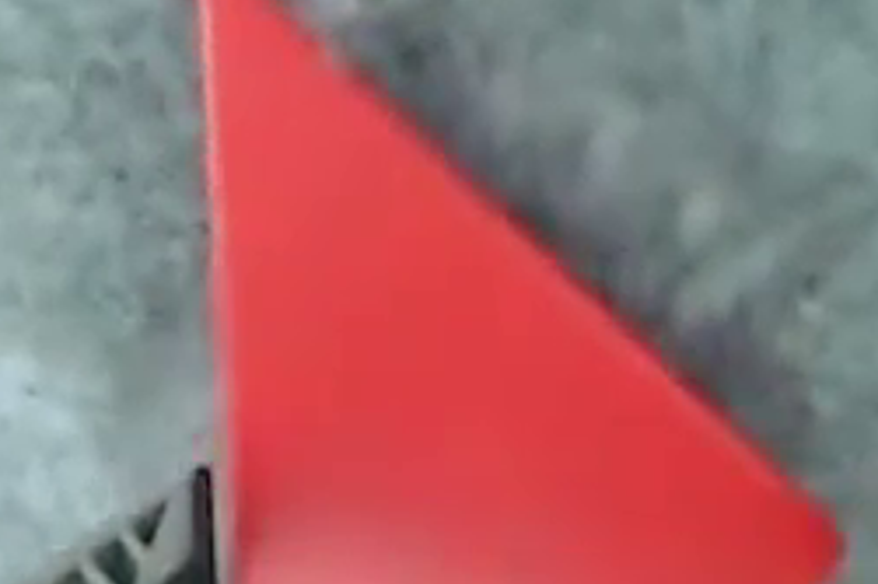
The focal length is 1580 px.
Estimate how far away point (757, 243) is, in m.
0.125
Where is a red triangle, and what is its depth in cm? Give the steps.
Pixel: (508, 550)
Edge pixels: (233, 514), (788, 481)
Span in pixels = √((788 − 233)² + (514 − 481)²) = 556 px
Real span ≈ 4.1 cm
Depth = focal length × real span ÷ span in pixels = 1580 × 4.1 ÷ 556 = 11.7 cm
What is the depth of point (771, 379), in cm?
12.8
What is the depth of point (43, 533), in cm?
13.3
